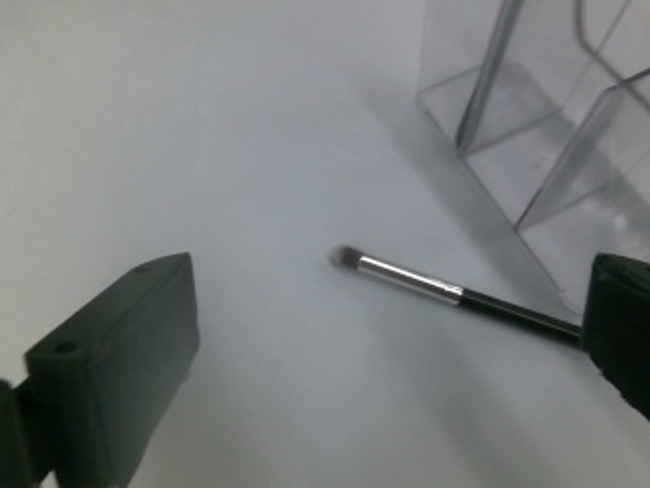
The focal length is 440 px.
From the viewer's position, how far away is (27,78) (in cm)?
24.0

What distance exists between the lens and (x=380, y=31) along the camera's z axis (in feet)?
0.759

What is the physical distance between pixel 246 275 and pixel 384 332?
60mm

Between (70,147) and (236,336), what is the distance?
0.129m

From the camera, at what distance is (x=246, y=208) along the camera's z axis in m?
0.194

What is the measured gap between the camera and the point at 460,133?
0.185 m

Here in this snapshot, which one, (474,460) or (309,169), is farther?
(309,169)

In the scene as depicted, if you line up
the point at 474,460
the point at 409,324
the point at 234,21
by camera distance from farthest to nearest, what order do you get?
the point at 234,21, the point at 409,324, the point at 474,460

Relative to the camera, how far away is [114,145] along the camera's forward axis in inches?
8.49

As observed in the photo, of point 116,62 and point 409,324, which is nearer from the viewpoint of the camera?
point 409,324

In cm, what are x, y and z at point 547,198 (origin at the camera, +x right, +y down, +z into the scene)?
(7.6, -1.6, 14.6)

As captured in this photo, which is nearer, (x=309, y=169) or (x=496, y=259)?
(x=496, y=259)

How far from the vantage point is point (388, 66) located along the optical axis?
0.724 ft

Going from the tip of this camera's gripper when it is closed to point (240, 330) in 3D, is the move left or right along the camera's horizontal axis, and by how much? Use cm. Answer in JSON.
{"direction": "left", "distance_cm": 4.8}

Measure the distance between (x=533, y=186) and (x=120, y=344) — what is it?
146 mm

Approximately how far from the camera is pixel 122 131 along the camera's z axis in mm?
219

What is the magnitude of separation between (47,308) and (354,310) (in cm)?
12.4

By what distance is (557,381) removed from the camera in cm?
15.2

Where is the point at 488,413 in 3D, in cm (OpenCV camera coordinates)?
(5.7, 5.9, 15.0)

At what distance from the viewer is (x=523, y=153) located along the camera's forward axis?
153 mm

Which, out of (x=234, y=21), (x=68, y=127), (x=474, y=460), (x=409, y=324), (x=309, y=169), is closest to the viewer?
(x=474, y=460)

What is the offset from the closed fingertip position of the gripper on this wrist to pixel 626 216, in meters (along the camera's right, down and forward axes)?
(0.067, -0.014, 0.003)

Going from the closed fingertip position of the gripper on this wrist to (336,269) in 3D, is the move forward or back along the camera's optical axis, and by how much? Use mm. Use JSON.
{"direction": "forward", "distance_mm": 67}

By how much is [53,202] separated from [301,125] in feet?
0.386

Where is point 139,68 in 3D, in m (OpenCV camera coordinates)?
(-0.097, -0.092, 0.236)

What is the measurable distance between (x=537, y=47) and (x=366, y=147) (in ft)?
0.301

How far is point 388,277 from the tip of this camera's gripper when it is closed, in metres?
0.062
